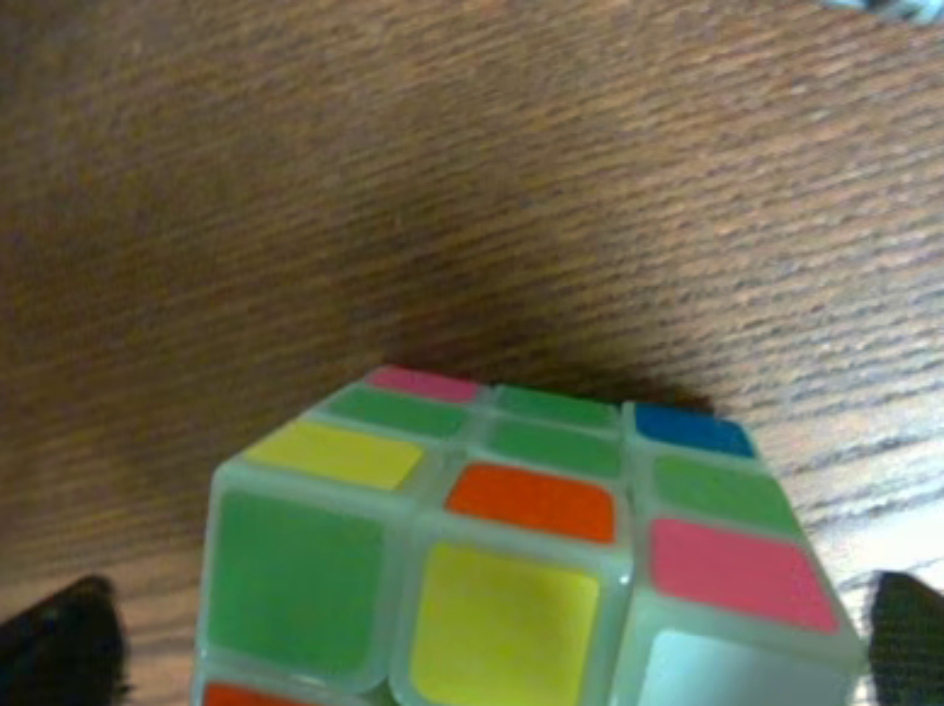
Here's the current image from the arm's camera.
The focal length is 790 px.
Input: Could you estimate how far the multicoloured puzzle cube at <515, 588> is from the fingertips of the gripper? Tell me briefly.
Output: Measured at the fingertips, my distance to the multicoloured puzzle cube at <515, 588> is 3.2 cm.
